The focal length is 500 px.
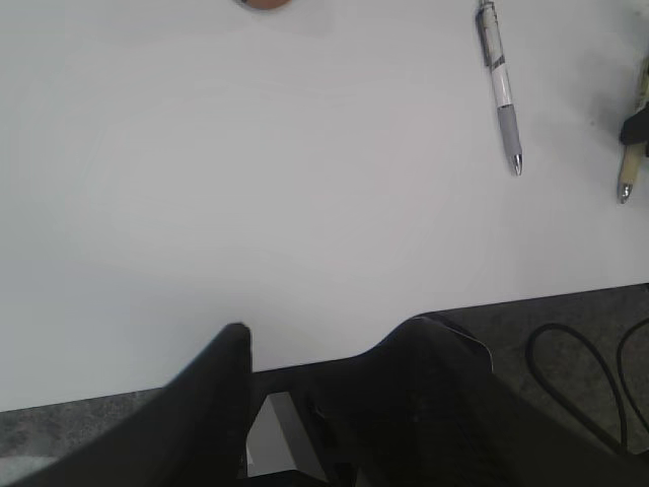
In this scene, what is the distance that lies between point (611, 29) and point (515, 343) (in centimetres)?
94.7

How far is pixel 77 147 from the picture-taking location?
12.83 inches

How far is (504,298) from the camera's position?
0.39 metres

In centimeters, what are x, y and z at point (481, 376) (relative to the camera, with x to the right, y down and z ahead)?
(2.8, 2.7, 9.2)

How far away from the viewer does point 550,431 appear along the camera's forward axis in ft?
0.24

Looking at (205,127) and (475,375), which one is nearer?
(475,375)

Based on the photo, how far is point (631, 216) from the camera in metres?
0.42

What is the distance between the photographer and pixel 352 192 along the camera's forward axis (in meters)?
0.37

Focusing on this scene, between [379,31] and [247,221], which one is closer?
[247,221]

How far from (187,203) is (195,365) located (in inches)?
10.10

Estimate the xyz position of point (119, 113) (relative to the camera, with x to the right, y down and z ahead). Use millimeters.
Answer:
(-136, -75, 333)

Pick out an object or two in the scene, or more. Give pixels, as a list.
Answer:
- black cable (578, 375)

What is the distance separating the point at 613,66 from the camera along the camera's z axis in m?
0.43

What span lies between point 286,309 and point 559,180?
0.804ft

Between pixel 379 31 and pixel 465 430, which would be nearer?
pixel 465 430

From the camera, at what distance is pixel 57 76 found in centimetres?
32.6

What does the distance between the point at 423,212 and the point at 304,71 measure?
0.14 m

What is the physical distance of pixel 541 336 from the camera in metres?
1.25
